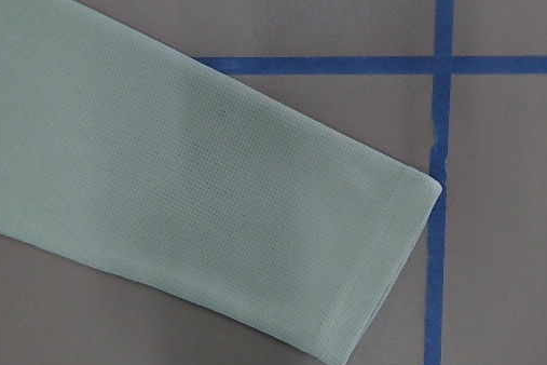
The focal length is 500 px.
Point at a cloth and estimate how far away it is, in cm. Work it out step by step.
Location: (95, 146)
Edges: (94, 267), (192, 60)
Size in the image = sqrt((192 - 94)^2 + (267 - 60)^2) = 229 px
Actual size: about 13.8 cm
Distance from the camera = focal length * actual size / size in the image = 500 * 13.8 / 229 = 30.1 cm
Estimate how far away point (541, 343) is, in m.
0.289
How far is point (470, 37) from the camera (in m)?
0.281
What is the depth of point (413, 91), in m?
0.285
